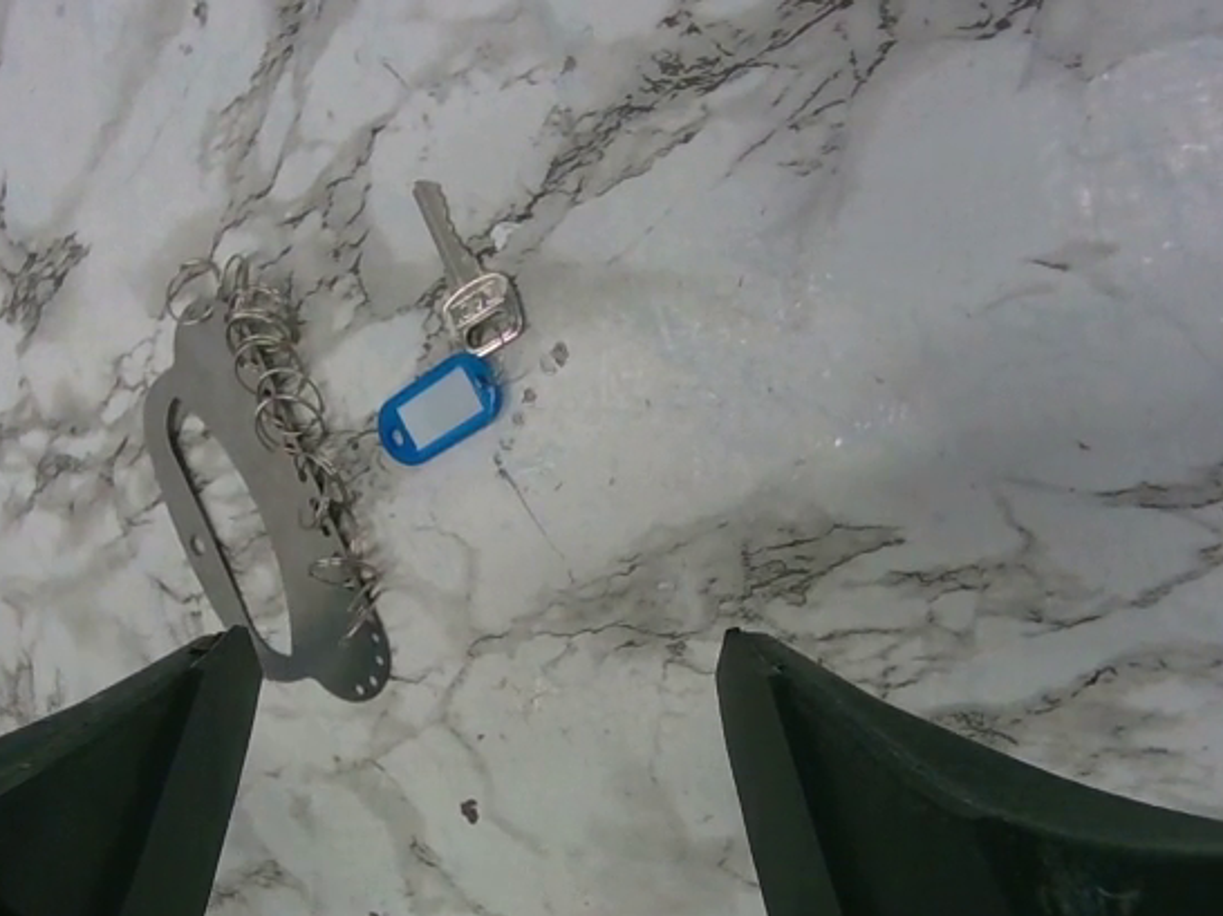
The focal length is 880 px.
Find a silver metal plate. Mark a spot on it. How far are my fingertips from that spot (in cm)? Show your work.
Where the fingertips would meet: at (480, 659), depth ≈ 14.9 cm
Silver metal plate: at (198, 386), depth ≈ 31.7 cm
Ahead = object depth − fingertip depth = 31.7 − 14.9 = 16.8 cm
Right of the fingertips ≈ -10.9 cm
Down from the fingertips ≈ -7.6 cm
Total distance = √(ahead² + right² + down²) = √(16.8² + (-10.9)² + (-7.6)²) = 21.4 cm
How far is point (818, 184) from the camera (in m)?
0.20
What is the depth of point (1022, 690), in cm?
19.9
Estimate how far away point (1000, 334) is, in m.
0.18
